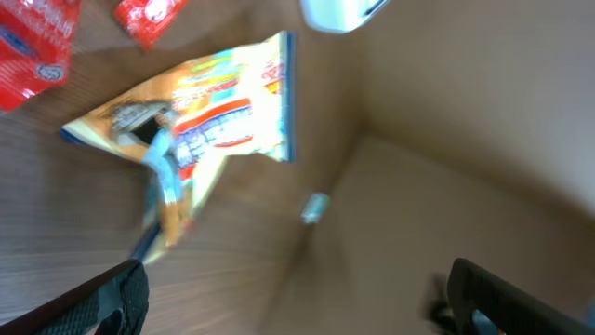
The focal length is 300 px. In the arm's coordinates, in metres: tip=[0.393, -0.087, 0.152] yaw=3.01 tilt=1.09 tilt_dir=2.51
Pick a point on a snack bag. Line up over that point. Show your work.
Snack bag: at (205, 113)
Going straight down, the gripper lands at: (7, 97)
Error right in the image ≈ 0.089 m
Error up in the image ≈ -0.061 m
Image right, in the arm's axes = (cos(yaw), sin(yaw)) = (cos(3.01), sin(3.01)) = (-0.991, 0.131)
Image up, in the arm's axes = (-sin(yaw), cos(yaw)) = (-0.131, -0.991)
Move = error right × image right + error up × image up = 0.089 × (-0.991, 0.131) + (-0.061) × (-0.131, -0.991) = (-0.080, 0.072) m
New position = tip + move = (0.393, -0.087) + (-0.080, 0.072) = (0.313, -0.015) m
Length of the move = √((-0.080)² + 0.072²) = 0.108 m
Already lined up (within 0.02 m)? 0.108 ≥ 0.02, so no
